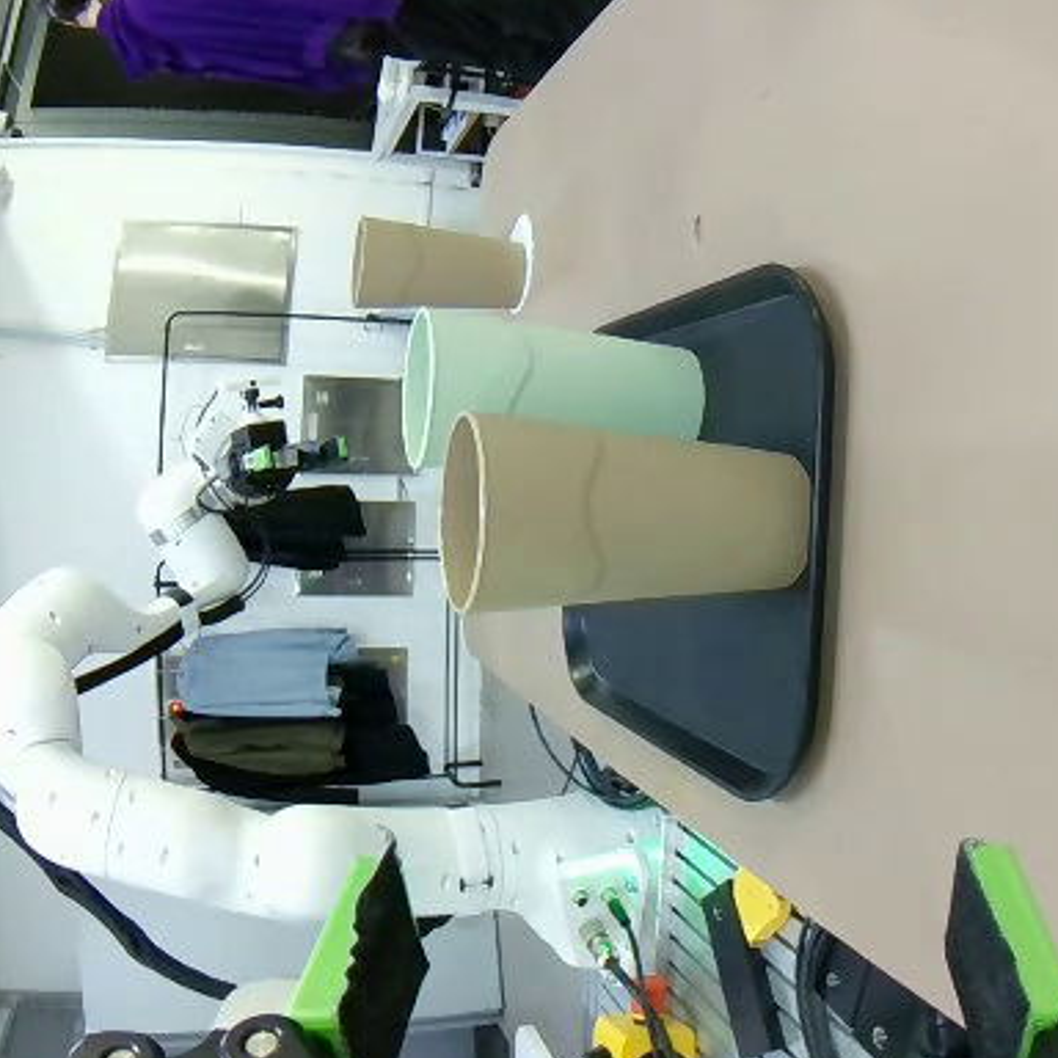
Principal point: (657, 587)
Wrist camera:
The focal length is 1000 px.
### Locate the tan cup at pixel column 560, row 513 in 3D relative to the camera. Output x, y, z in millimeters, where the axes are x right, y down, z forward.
(-41, -36, 392)

